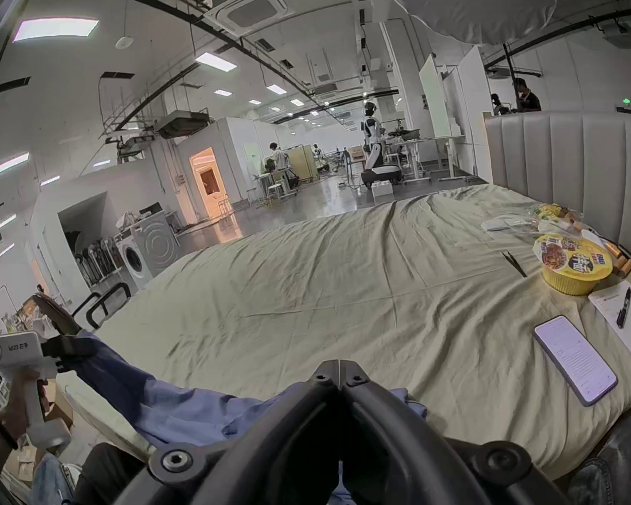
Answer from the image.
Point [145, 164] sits 625 cm from the camera.
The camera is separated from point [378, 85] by 580 cm.
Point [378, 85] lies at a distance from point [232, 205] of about 586 cm.
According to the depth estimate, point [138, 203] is 602 cm from the camera.
